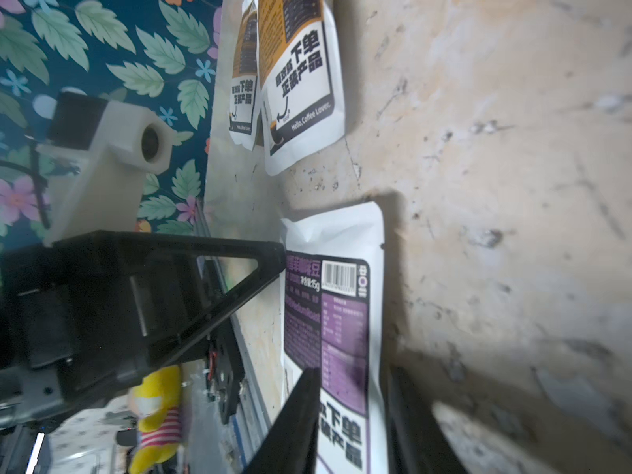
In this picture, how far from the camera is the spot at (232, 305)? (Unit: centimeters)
It's roughly 15.1 cm from the lens.
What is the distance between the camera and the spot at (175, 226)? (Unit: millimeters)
Approximately 609 mm.
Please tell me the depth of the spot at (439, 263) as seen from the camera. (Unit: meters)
Depth: 0.080 m.
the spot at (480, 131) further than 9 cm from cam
No
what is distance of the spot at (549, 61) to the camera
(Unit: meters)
Estimated at 0.055 m.
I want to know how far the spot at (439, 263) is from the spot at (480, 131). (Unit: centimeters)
Somewhere around 3.8 cm.
